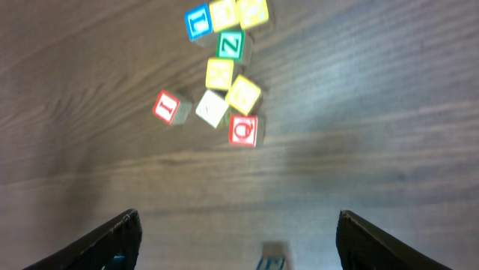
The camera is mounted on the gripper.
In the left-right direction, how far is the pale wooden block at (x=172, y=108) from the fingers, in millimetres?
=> left by 76 millimeters
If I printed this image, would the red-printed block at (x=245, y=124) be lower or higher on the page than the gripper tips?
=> higher
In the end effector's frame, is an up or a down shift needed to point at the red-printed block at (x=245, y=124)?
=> down
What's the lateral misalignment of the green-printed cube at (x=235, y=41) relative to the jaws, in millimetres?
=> left by 3 millimeters
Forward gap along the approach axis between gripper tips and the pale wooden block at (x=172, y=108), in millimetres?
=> 195 millimeters
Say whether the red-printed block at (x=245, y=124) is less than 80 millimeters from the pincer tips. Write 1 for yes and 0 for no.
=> 0
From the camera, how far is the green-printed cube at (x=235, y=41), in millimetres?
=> 250 millimeters
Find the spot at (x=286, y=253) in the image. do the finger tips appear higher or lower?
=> higher
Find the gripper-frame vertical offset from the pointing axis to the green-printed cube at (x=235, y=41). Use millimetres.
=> up by 54 millimeters
